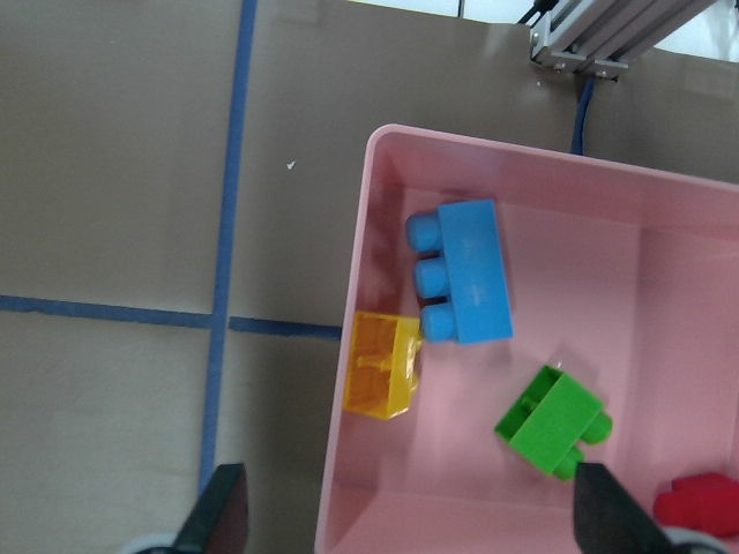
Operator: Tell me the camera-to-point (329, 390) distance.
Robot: 37.8cm
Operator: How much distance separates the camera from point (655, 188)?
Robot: 31.1cm
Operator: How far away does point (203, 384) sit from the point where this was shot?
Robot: 37.0cm
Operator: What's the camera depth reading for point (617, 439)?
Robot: 39.6cm
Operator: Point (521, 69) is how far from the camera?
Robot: 39.3cm
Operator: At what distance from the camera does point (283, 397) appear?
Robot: 37.5cm
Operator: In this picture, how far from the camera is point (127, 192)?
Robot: 36.6cm
